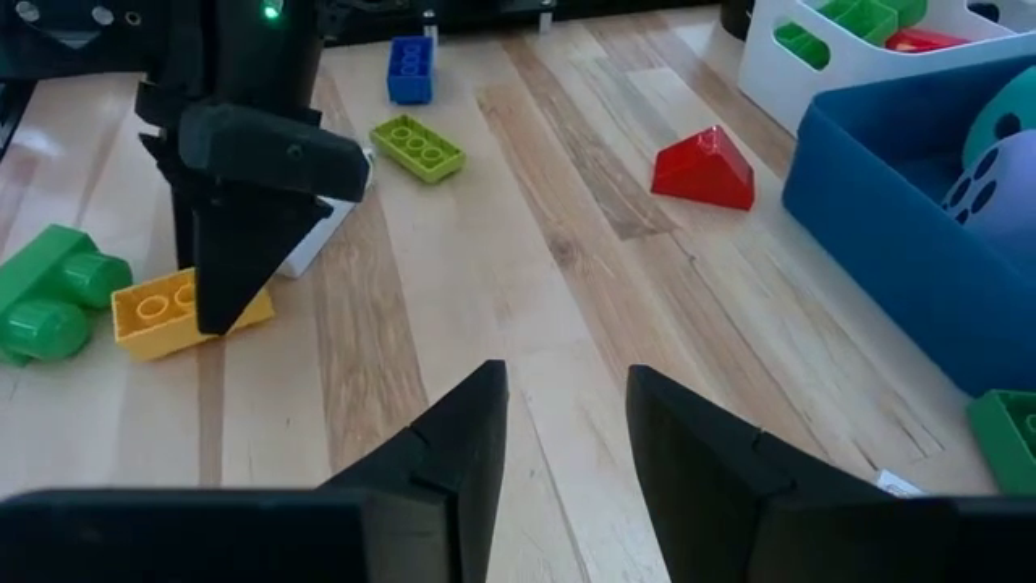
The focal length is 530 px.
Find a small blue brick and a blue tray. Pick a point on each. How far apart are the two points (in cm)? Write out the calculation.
Small blue brick: pixel (411, 62), depth ≈ 39.9 cm
Blue tray: pixel (883, 130), depth ≈ 34.3 cm
Offset in the image plane ≈ 32.8 cm
Depth offset = 39.9 - 34.3 = 5.6 cm
Total distance = √(offset in the image plane² + depth offset²) = √(32.8² + 5.6²) = 33.3 cm
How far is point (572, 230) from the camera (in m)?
0.321
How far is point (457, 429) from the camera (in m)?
0.074
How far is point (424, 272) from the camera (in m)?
0.296
